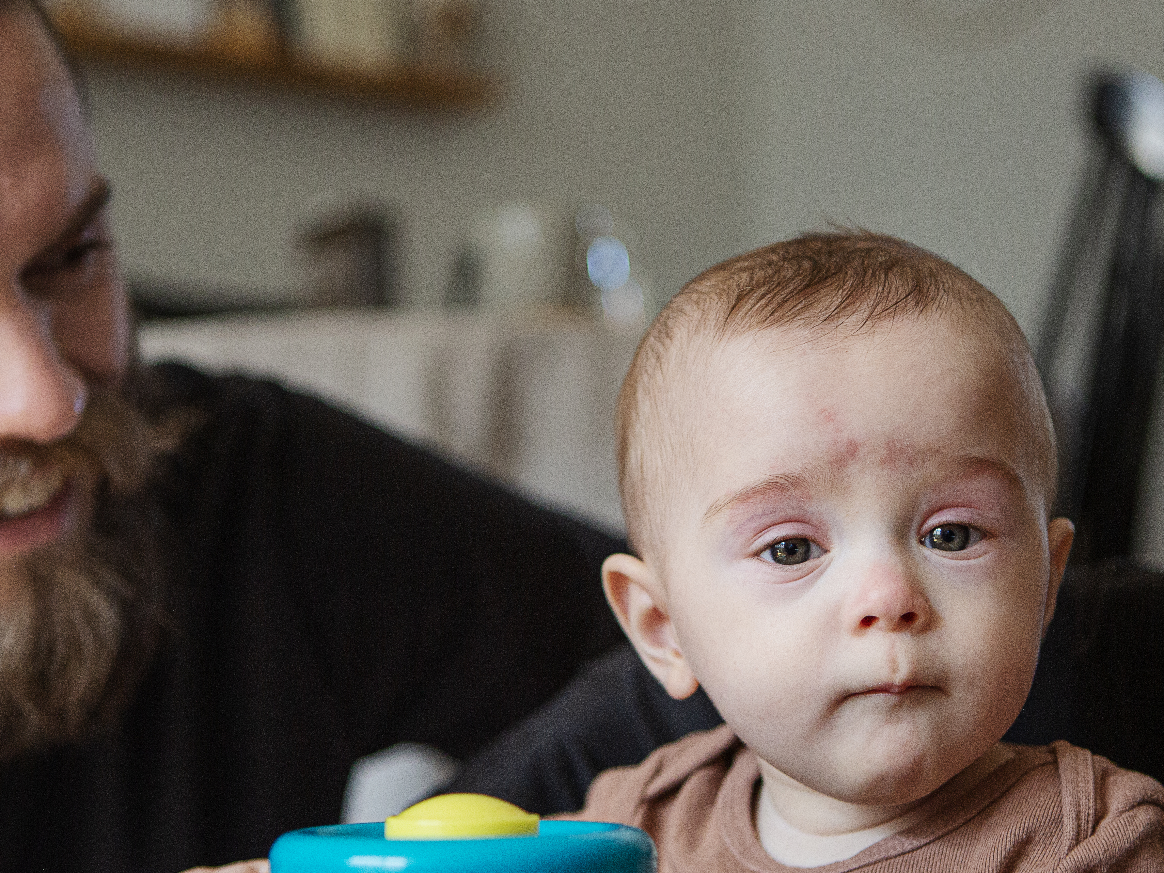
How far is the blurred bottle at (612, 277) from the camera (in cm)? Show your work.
Opposite edges: (588, 203), (632, 334)
Physical size: about 24.0 cm
Apparent size = sqrt((632 - 588)^2 + (334 - 203)^2) = 138 px
Focal length: about 1620 px
Depth = focal length * physical size / apparent size = 1620 * 24.0 / 138 = 281.7 cm
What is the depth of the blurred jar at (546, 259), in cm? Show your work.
Opposite edges: (454, 247), (650, 282)
Physical size: about 33.1 cm
Apparent size = sqrt((650 - 454)^2 + (282 - 247)^2) = 199 px
Depth = focal length * physical size / apparent size = 1620 * 33.1 / 199 = 269.5 cm
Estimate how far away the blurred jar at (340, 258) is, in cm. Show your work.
Opposite edges: (345, 194), (345, 307)
Physical size: about 19.1 cm
Apparent size = 307 - 194 = 113 px
Depth = focal length * physical size / apparent size = 1620 * 19.1 / 113 = 273.8 cm
